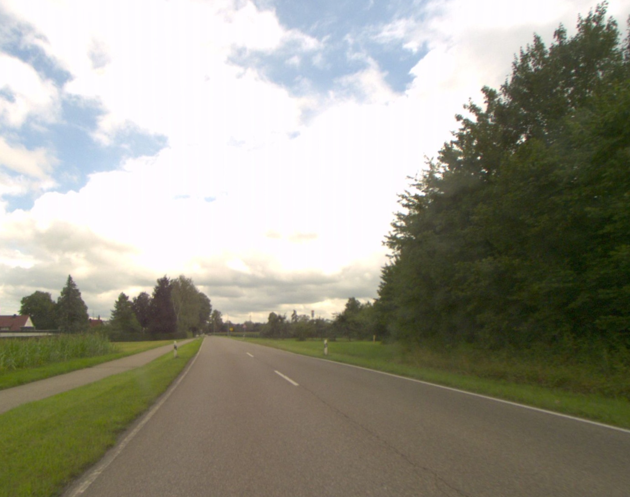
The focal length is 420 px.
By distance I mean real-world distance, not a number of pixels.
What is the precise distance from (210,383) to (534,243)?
1054 cm

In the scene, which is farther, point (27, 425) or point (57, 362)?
point (57, 362)

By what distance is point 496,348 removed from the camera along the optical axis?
17.0 metres

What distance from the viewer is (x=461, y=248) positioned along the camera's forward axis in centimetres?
1698

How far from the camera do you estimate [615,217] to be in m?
10.7

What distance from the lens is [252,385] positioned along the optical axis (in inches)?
442

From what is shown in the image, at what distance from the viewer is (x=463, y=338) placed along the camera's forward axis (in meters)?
19.4

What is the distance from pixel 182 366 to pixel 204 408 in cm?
950

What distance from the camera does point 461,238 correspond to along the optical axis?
17797mm

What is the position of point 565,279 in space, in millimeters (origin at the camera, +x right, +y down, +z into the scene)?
(6634, 1003, 12735)

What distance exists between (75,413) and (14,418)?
3.99ft

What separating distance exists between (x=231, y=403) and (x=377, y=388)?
12.7ft

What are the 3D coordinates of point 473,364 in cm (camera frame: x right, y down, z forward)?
(572, 439, 1605)

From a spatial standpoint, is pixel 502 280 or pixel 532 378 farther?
pixel 502 280

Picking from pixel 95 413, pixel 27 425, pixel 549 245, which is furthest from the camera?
pixel 549 245

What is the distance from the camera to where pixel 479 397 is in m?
9.17

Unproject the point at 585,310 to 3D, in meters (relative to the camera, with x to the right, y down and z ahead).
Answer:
(7.45, 1.92, 13.11)

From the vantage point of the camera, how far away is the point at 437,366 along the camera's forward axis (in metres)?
15.6

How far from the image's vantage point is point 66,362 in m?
20.6

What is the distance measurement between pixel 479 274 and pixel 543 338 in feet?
15.2

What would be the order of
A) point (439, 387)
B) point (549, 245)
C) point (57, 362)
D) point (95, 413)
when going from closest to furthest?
point (95, 413), point (439, 387), point (549, 245), point (57, 362)

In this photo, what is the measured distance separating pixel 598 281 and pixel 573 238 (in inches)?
52.4

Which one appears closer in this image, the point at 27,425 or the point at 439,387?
the point at 27,425
